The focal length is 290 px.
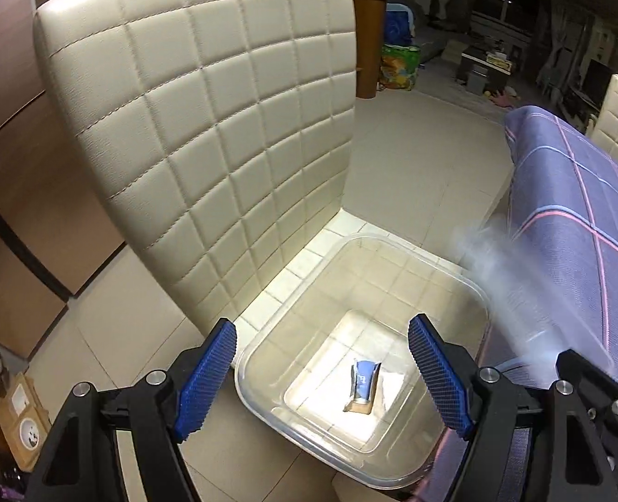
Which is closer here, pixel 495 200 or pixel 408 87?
pixel 495 200

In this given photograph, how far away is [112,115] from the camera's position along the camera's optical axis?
0.16 metres

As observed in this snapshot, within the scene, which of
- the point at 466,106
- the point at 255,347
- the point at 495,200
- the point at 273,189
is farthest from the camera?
the point at 466,106

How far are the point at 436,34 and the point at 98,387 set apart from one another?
17.244 feet

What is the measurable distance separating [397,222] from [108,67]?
121.8cm

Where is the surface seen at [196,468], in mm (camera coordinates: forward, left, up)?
(637, 356, -672)

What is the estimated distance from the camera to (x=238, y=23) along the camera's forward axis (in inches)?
8.21

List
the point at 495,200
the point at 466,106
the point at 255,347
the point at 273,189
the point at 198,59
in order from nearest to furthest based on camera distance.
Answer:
1. the point at 198,59
2. the point at 255,347
3. the point at 273,189
4. the point at 495,200
5. the point at 466,106

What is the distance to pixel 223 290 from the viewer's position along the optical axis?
39.1cm

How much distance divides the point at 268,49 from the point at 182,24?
0.11 metres

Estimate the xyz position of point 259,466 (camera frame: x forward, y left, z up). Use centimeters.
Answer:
(65.9, 15.5, -64.2)

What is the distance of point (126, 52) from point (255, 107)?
164 millimetres

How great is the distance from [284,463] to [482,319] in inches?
28.42

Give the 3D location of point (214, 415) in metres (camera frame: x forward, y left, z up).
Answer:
(0.752, 0.301, -0.517)

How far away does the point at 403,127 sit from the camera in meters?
1.76

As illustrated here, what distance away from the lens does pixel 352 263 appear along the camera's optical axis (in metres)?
0.40

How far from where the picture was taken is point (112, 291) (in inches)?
39.62

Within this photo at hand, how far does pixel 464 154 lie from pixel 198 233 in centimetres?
182.8

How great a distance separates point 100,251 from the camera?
1.04m

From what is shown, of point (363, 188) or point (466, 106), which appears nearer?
point (363, 188)

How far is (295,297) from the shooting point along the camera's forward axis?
316 millimetres

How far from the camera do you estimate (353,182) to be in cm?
138.7
